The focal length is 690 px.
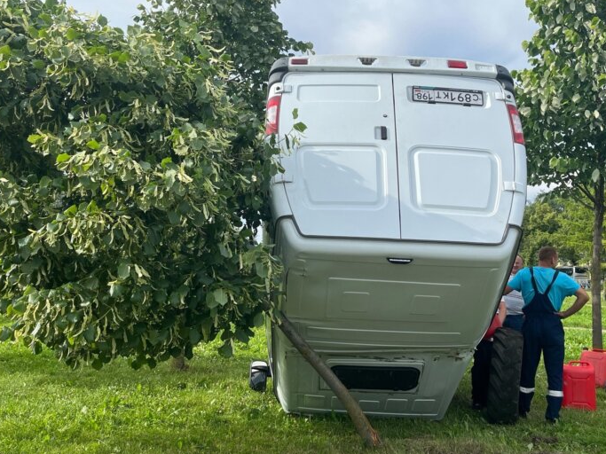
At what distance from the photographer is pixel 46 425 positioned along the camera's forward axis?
6252 millimetres

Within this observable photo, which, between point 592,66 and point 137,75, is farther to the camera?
point 592,66

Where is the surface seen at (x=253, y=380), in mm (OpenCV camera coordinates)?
(-559, 1729, 7763)

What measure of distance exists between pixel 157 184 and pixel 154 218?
44cm

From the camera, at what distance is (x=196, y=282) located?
14.6ft

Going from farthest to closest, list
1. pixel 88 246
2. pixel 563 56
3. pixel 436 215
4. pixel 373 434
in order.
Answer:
pixel 563 56 → pixel 373 434 → pixel 436 215 → pixel 88 246

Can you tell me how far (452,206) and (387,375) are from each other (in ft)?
5.50

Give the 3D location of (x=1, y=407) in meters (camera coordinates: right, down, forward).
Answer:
(-3.09, 1.85, 7.08)

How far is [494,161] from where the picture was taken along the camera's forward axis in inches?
191

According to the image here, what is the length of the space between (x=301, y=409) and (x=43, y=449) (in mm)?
2202

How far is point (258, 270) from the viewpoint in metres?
4.19

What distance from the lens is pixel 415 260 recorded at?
451cm

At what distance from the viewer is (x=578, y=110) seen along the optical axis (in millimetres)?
8298

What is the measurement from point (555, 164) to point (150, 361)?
5861 mm

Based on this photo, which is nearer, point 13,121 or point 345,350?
point 13,121

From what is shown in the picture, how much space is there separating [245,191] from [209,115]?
0.56m

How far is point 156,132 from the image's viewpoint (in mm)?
4201

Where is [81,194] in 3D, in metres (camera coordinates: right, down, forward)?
(-1.31, -0.19, 4.05)

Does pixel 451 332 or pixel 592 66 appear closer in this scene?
pixel 451 332

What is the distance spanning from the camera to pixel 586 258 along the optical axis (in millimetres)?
32900

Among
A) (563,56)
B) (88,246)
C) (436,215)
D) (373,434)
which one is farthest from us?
(563,56)

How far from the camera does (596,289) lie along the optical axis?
9065 millimetres

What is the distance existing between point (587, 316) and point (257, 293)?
67.6 ft
